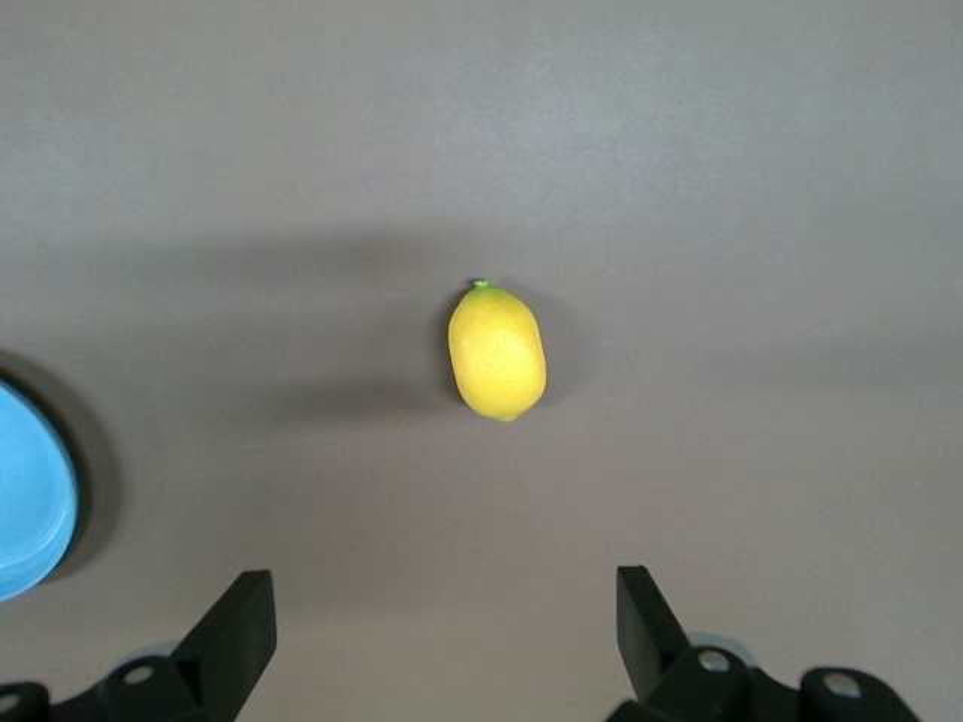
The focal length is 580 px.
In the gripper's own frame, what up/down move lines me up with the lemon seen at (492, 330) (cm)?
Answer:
up 5.7 cm
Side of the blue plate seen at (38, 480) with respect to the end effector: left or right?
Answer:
left
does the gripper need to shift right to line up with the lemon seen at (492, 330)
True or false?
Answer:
true
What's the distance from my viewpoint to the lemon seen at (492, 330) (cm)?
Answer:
about 35.4 cm
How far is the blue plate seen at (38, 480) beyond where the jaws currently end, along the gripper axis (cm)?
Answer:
about 25.6 cm
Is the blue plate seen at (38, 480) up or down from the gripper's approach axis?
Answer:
down
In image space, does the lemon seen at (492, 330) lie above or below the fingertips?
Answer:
above
